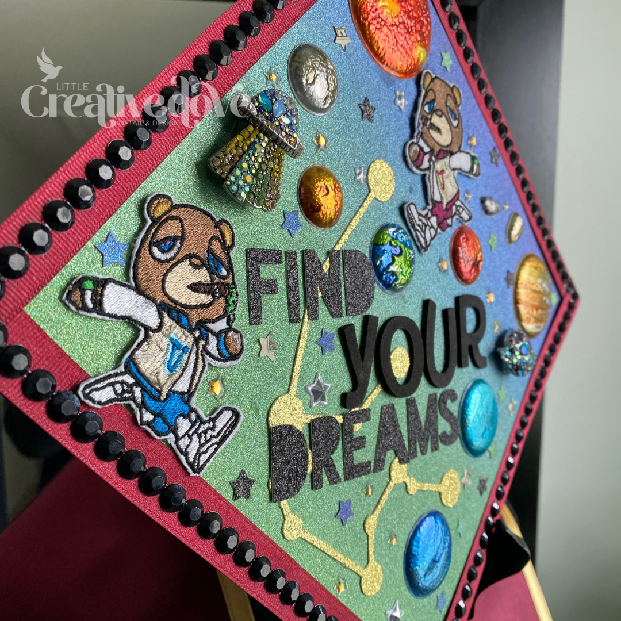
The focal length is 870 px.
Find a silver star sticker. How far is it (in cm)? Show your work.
Location: (318, 392)
Edges: (318, 373), (318, 405)
Size in the image = 405 - 373 = 32 px
Actual size ≈ 1.3 cm
Distance from the camera = focal length × actual size / size in the image = 870 × 1.3 / 32 = 35.3 cm
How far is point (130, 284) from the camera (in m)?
0.296
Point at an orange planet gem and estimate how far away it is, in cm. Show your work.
Location: (319, 196)
Edges: (313, 165), (327, 227)
Size in the image = √((327 - 313)² + (227 - 165)²) = 64 px
Actual size ≈ 2.5 cm
Distance from the camera = focal length × actual size / size in the image = 870 × 2.5 / 64 = 34.0 cm
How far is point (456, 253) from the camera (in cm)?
41.6
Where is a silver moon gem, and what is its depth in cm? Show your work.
Location: (312, 79)
Edges: (302, 43), (324, 114)
Size in the image = √((324 - 302)² + (114 - 43)²) = 74 px
Actual size ≈ 2.9 cm
Distance from the camera = focal length × actual size / size in the image = 870 × 2.9 / 74 = 34.1 cm
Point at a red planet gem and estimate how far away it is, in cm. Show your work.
Location: (466, 255)
Edges: (463, 226), (468, 284)
Size in the image = √((468 - 463)² + (284 - 226)²) = 58 px
Actual size ≈ 2.8 cm
Distance from the camera = focal length × actual size / size in the image = 870 × 2.8 / 58 = 42.0 cm
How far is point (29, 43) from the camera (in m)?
0.347
